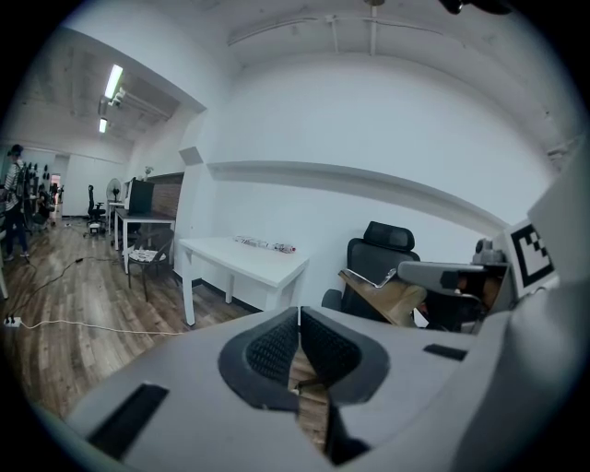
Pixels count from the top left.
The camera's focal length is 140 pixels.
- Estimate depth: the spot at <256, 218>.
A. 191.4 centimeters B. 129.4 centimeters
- B. 129.4 centimeters
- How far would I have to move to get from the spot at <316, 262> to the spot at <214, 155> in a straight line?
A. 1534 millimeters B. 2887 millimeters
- A. 1534 millimeters
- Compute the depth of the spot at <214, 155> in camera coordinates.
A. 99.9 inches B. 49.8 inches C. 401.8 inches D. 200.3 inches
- B. 49.8 inches
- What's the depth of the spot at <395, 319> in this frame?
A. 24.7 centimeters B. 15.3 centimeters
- B. 15.3 centimeters
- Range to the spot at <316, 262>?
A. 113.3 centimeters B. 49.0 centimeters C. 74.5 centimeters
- A. 113.3 centimeters
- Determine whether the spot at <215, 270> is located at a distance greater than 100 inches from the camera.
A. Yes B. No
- B. No
